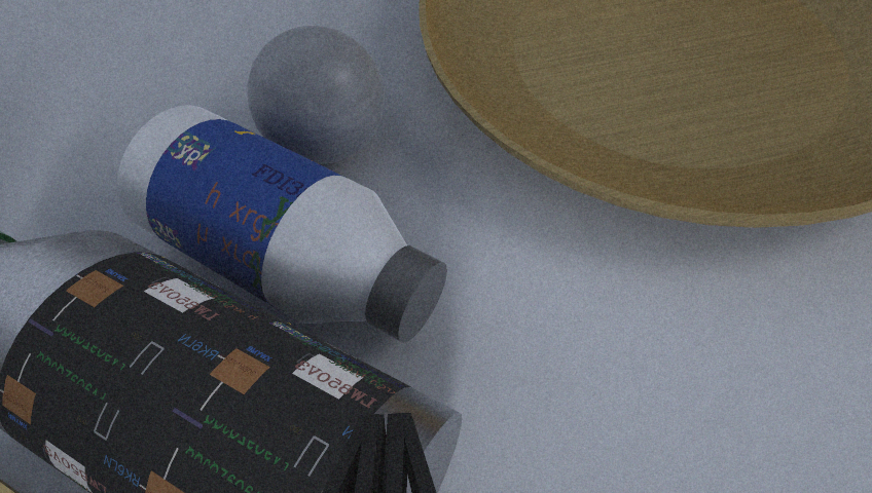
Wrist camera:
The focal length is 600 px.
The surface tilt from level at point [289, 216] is 14°.
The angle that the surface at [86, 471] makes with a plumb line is 31°.
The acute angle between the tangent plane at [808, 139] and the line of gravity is 88°.
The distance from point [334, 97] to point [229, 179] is 0.055 m.
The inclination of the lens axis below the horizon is 56°.
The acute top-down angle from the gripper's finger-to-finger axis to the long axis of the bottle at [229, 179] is 34°.
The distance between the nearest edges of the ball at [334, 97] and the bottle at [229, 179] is 0.004 m.
